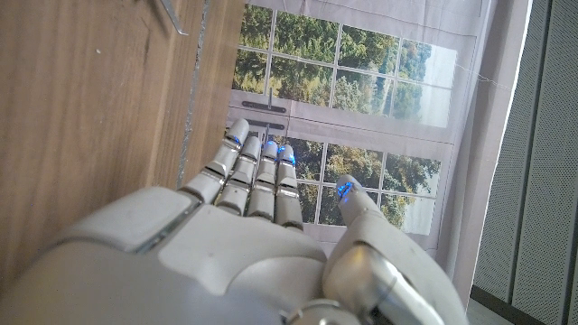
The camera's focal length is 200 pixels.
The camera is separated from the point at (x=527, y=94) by 41.5 in.
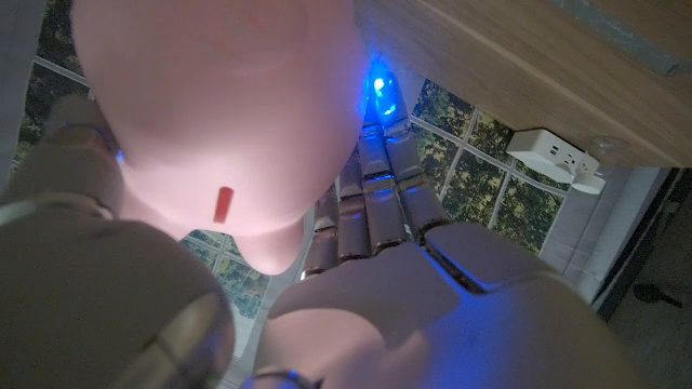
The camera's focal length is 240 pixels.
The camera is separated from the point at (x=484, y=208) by 20.6 in.
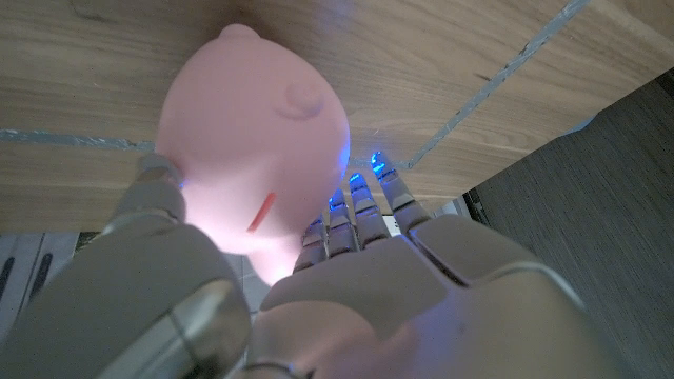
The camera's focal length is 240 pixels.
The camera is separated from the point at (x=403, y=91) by 10.0 in.
